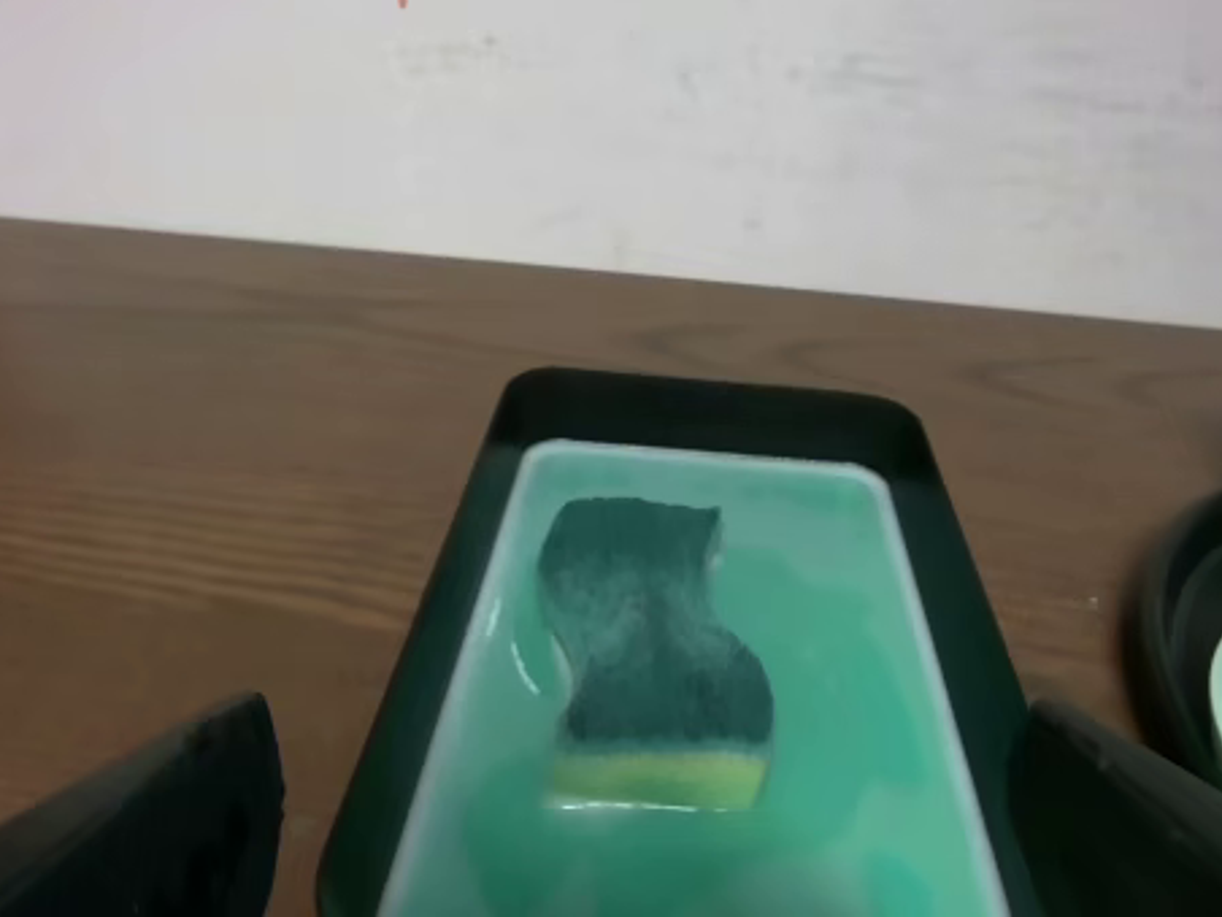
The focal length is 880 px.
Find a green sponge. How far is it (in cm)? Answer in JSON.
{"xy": [669, 718], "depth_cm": 28.8}
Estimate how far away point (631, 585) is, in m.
0.340
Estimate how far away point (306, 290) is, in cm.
55.6
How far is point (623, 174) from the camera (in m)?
0.569
